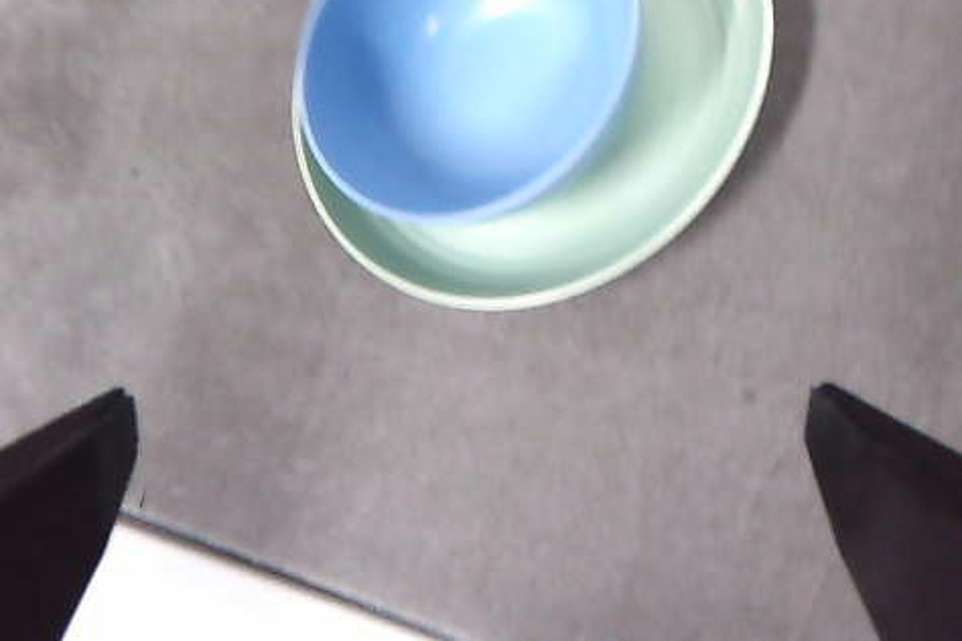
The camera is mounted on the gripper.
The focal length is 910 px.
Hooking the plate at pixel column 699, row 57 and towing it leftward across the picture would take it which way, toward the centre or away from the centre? toward the centre
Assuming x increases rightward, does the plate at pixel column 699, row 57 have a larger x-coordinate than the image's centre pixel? yes
